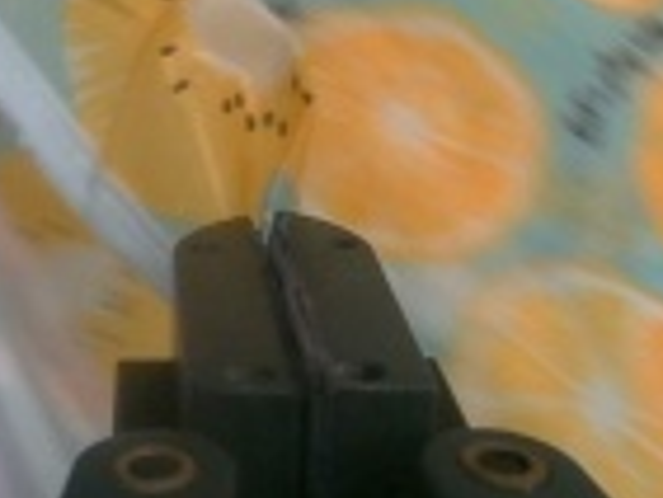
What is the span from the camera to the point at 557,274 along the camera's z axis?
17.9 cm

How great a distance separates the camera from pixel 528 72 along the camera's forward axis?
19.4 centimetres

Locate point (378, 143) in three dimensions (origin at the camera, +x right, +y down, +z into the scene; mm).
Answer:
(7, -18, 180)

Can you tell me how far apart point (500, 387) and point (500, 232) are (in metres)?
0.03

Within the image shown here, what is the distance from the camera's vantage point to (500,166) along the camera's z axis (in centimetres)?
18.4

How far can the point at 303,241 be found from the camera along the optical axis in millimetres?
114

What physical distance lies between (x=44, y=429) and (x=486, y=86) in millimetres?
100

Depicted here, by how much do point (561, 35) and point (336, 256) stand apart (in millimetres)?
107

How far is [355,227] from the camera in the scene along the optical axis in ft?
0.56

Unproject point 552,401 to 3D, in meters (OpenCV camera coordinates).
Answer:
(0.034, 0.024, 0.168)

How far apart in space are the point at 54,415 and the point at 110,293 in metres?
0.02

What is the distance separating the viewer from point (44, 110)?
0.16m

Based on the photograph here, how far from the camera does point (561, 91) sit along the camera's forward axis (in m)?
0.19

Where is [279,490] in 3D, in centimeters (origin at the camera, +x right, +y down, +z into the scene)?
(-0.4, 1.9, 8.1)

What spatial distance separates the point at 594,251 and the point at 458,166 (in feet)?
0.09

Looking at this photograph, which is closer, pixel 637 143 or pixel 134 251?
pixel 134 251

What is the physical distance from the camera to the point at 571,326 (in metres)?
0.17

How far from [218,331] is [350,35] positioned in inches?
4.34

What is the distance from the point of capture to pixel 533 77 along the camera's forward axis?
194 millimetres
